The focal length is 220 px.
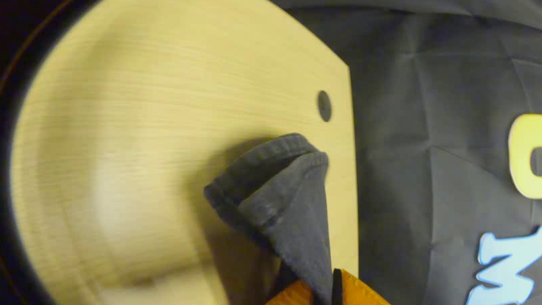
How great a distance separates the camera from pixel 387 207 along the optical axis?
1.833ft

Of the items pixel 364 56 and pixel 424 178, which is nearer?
pixel 424 178

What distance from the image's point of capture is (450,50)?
1.653ft

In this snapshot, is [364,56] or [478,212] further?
[364,56]

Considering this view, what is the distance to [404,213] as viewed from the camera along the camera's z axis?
0.529 meters

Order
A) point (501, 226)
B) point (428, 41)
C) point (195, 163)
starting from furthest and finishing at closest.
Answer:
point (428, 41) → point (501, 226) → point (195, 163)

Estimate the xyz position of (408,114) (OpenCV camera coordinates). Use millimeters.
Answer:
(420, -154, 570)

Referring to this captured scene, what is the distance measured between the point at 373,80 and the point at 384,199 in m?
0.466

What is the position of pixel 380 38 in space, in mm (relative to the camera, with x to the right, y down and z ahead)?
(385, -540, 666)

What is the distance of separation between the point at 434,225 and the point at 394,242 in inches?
5.65

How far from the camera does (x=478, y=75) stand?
44.0 centimetres

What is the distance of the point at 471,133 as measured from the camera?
0.448 metres

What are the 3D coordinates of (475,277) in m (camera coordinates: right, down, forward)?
(0.650, 0.466, 0.347)

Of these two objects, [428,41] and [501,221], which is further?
[428,41]

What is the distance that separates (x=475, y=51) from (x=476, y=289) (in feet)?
3.368

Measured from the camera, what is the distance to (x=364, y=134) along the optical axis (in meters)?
0.635

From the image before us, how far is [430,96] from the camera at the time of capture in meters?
0.536

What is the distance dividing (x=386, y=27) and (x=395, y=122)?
50.1 centimetres

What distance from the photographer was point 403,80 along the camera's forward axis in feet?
1.952

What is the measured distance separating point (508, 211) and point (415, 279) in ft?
1.393

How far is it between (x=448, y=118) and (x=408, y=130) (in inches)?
5.86

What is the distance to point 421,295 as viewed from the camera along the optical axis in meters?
0.440

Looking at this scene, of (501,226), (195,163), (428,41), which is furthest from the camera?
(428,41)
